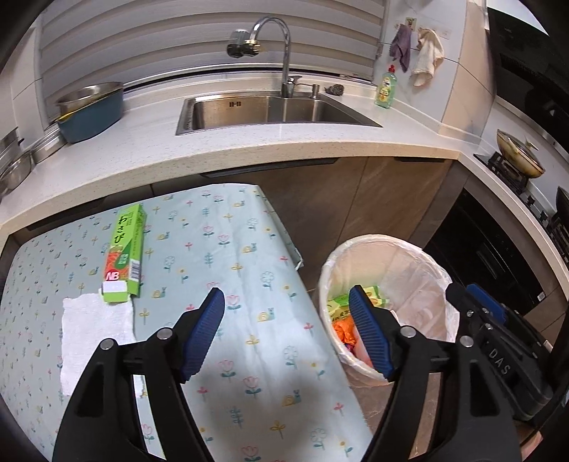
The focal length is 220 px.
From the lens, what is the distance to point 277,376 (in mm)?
184

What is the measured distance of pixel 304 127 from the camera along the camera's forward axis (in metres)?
0.464

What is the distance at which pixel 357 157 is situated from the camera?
1.643 ft

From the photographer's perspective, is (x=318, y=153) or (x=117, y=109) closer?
(x=318, y=153)

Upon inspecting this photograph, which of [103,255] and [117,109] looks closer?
[103,255]

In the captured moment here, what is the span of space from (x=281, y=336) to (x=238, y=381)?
0.226ft

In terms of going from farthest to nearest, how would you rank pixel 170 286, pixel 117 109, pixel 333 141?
pixel 117 109 → pixel 333 141 → pixel 170 286

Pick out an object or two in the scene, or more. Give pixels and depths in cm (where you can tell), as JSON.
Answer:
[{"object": "white paper towel", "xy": [95, 337]}, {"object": "floral tablecloth", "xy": [213, 248], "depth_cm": 28.9}, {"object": "lined trash bin", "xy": [420, 263], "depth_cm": 34.8}, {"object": "green wasabi box", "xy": [126, 248], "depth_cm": 24.4}]

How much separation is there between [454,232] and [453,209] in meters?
0.102

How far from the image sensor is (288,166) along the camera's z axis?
1.417ft

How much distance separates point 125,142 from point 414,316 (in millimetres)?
743

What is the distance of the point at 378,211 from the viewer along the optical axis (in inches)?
28.07

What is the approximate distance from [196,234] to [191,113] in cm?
46.3

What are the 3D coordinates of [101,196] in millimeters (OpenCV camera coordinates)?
(-354, -65, 309)

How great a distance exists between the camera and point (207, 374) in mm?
177

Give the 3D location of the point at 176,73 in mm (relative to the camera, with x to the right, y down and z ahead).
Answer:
(-439, -634, 629)

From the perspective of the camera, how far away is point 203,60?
2.097ft

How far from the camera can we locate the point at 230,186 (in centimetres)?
39.2
